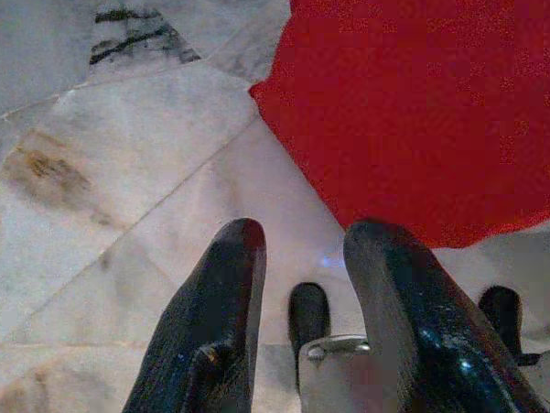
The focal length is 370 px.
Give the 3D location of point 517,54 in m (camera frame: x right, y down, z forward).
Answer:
(0.159, -0.100, 0.238)

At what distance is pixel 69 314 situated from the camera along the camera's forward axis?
63.2cm

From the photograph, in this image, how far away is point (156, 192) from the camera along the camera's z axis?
0.652 metres

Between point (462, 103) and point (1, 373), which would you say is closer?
point (462, 103)

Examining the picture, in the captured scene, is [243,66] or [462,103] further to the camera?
[243,66]

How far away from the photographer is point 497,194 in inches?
11.65

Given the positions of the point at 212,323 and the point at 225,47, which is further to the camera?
the point at 225,47

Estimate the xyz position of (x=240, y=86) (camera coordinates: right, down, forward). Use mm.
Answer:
(-62, -213, 661)

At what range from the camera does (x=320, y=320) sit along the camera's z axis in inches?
23.12

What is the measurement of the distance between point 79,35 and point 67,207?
0.316 metres

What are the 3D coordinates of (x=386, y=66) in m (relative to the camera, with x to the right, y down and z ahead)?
(0.095, -0.119, 0.312)

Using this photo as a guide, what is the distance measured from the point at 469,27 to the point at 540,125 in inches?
3.29

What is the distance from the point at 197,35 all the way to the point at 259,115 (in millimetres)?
190

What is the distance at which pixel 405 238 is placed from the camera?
0.264ft

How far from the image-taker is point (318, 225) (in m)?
0.630

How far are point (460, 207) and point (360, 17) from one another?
0.188 metres

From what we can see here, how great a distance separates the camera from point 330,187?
0.518 meters

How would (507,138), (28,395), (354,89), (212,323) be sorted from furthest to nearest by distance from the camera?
(28,395) > (354,89) > (507,138) > (212,323)

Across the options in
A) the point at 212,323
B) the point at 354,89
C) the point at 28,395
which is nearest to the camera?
the point at 212,323

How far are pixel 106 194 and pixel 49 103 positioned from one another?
0.656 ft

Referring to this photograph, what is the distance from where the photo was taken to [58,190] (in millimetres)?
658

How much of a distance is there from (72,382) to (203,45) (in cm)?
62.2

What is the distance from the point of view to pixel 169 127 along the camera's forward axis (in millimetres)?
662
